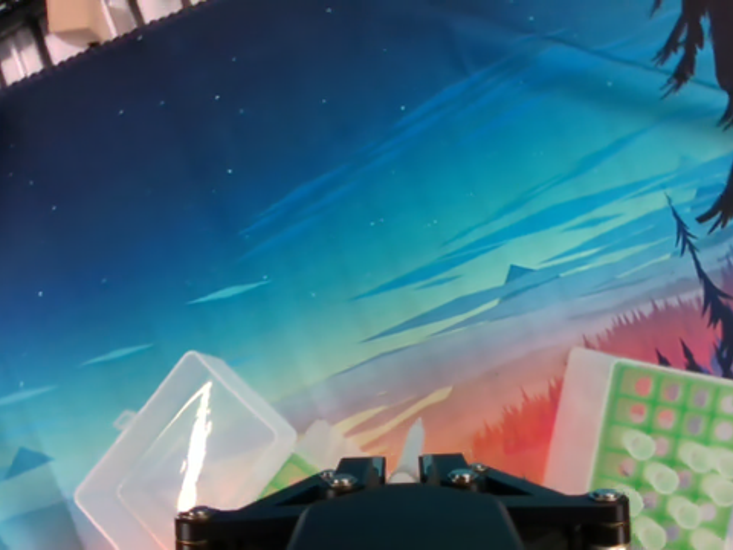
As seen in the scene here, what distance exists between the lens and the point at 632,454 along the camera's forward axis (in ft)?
1.318

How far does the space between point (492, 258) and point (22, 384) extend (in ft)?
1.275

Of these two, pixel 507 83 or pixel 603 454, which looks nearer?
pixel 603 454

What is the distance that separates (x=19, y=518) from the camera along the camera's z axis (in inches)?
22.31

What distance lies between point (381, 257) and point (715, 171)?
27.6 cm

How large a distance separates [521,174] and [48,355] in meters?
0.405

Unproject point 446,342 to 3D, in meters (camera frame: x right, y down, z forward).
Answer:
(0.065, 0.055, 0.551)

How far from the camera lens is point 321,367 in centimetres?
55.7

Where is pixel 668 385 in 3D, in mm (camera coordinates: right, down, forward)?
(183, 67, 409)

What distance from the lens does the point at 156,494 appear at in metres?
0.561

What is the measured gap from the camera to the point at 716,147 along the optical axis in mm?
537

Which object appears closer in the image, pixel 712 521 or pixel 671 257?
pixel 712 521

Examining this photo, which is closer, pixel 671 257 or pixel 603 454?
pixel 603 454

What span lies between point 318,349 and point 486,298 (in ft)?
0.463

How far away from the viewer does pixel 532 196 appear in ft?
1.796

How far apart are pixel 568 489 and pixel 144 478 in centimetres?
33.0

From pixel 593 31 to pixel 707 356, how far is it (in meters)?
0.276

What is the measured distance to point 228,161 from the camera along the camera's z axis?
562 millimetres

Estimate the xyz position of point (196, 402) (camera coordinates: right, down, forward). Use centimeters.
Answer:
(-13.6, 10.2, 56.1)

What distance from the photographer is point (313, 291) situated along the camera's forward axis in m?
0.558

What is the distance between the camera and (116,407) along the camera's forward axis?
56.6 centimetres
